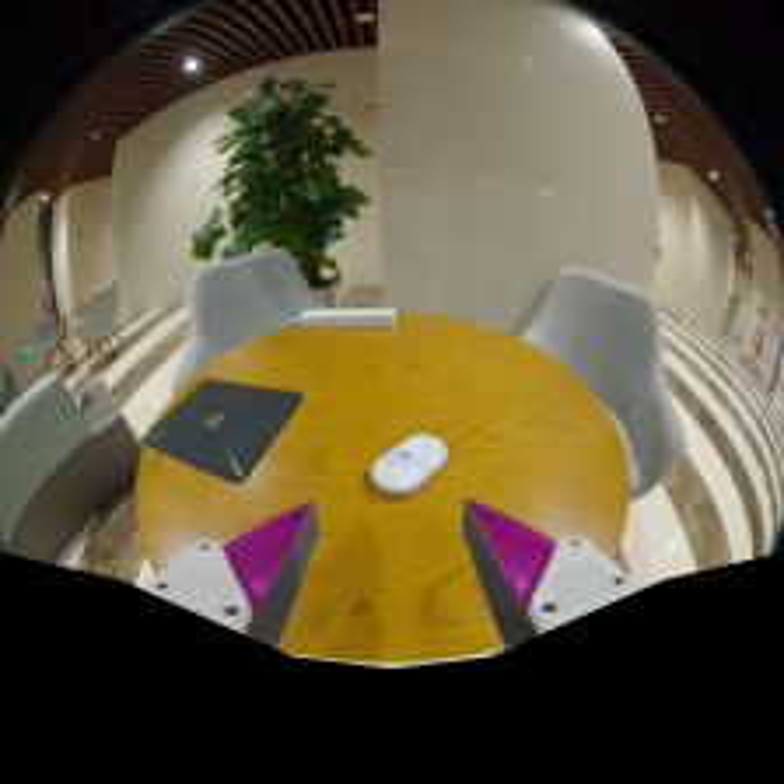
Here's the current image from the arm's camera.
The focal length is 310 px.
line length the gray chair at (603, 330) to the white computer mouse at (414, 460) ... 106 centimeters.
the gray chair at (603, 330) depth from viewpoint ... 98 centimeters.
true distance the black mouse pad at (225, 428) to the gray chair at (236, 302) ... 93 centimeters.
